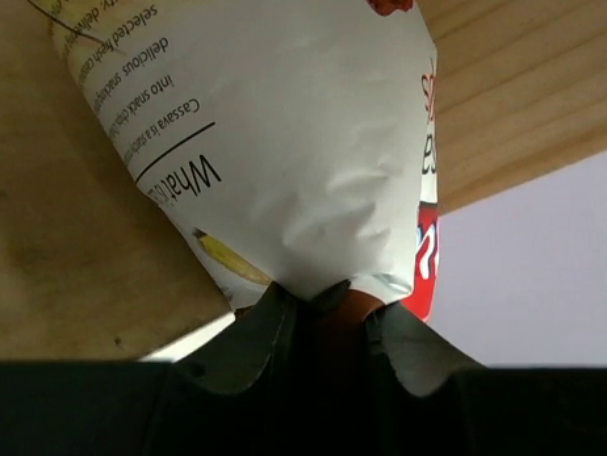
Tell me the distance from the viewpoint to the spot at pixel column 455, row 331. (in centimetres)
67.4 centimetres

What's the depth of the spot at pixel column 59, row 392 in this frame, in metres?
0.035 metres

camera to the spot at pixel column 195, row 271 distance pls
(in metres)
0.205 metres

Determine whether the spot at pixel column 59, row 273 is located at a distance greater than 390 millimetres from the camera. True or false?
false

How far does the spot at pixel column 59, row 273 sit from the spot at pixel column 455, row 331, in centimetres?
59.2 centimetres

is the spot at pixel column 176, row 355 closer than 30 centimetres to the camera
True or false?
true

